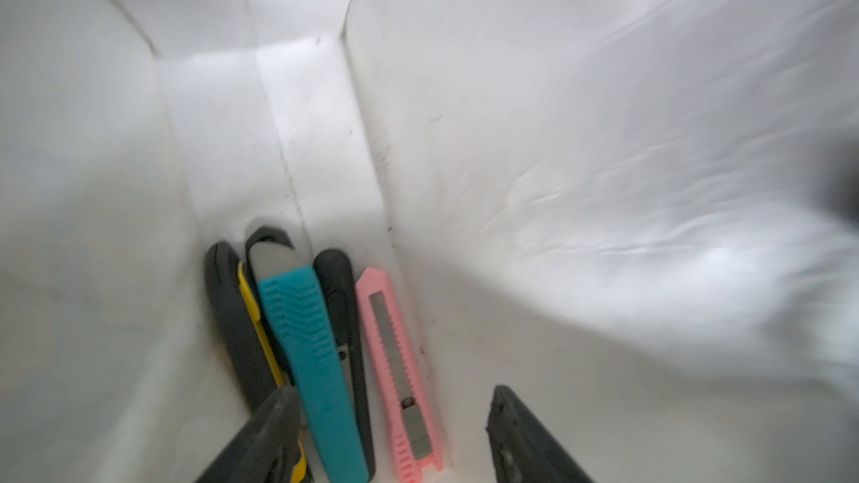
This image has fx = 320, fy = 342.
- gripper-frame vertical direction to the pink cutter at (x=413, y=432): down
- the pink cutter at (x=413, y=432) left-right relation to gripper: right
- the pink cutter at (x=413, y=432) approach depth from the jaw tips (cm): 7.6
